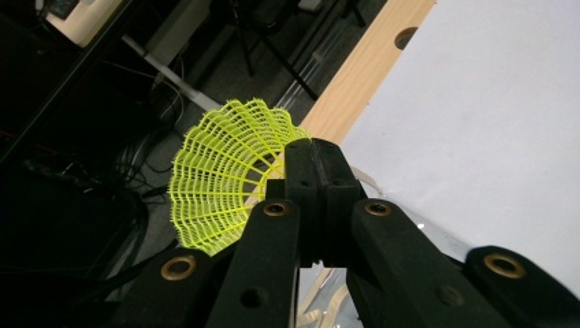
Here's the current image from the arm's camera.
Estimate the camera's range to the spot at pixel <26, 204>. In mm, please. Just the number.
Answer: 1154
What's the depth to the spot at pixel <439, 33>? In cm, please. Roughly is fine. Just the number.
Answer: 45
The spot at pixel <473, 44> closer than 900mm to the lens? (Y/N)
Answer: Y
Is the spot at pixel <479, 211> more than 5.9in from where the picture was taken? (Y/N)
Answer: Y
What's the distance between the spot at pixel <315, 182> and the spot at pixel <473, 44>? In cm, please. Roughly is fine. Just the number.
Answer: 46
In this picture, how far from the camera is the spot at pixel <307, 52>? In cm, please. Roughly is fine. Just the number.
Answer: 146
